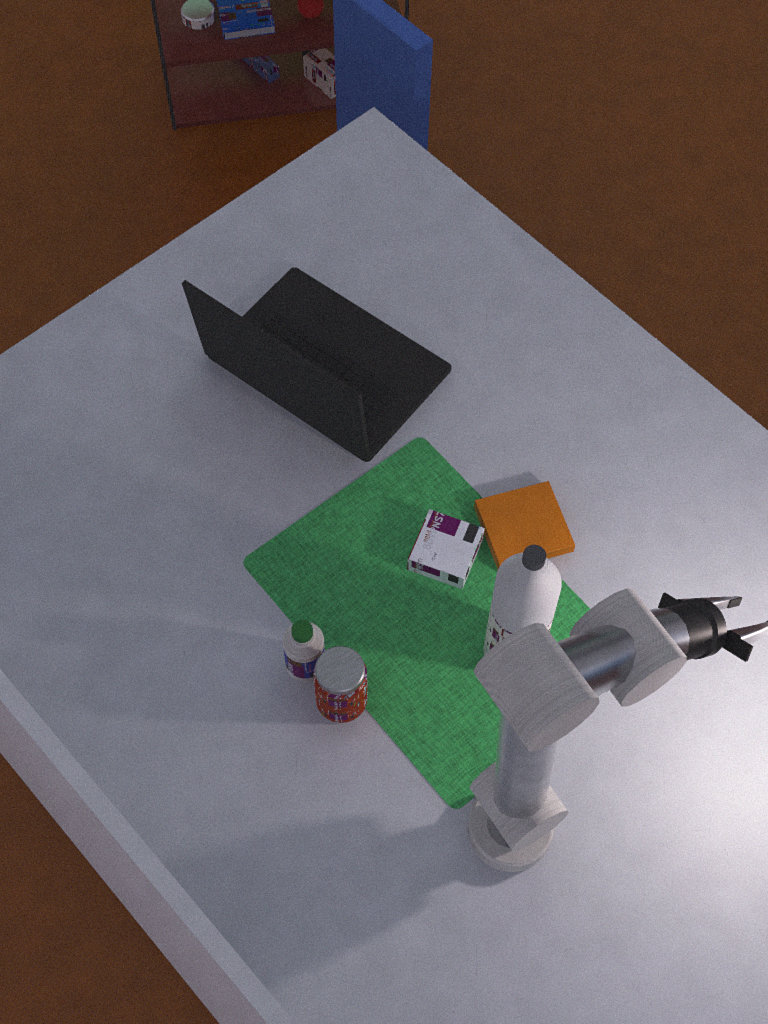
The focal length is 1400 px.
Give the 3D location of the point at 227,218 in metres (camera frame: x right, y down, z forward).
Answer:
(-0.275, -0.517, 2.462)

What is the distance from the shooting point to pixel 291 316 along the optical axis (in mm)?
2346

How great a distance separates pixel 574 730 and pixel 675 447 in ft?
1.688

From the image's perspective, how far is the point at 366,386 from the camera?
7.474 ft

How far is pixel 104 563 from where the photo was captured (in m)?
2.134

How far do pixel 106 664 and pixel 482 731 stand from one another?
0.559 meters

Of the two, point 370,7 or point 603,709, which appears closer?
point 603,709

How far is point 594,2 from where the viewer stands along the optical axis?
3946 mm

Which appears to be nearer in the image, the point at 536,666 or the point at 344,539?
the point at 536,666

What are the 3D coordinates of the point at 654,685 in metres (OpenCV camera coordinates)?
(0.299, 0.192, 1.547)

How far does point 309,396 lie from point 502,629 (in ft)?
1.619

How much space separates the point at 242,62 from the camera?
380.2cm

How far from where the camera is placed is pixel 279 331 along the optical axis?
2.329 meters

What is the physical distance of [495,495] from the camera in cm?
216.8

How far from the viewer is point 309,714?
6.627 ft

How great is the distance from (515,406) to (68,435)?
28.45 inches

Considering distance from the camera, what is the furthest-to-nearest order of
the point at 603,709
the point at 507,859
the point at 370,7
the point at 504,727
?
the point at 370,7 > the point at 603,709 > the point at 507,859 > the point at 504,727
